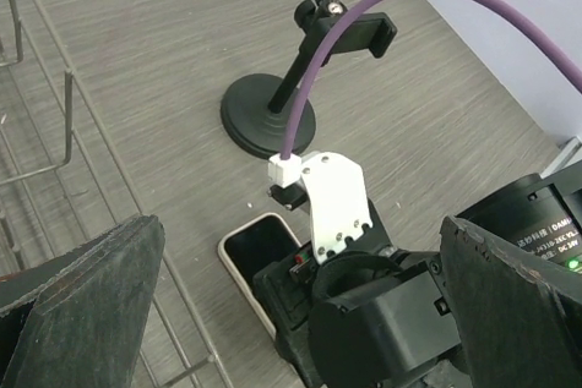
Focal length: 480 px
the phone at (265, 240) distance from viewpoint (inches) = 18.4
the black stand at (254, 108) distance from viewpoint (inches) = 20.9
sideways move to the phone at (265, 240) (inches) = left 1.6
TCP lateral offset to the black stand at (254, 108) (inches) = left 2.2
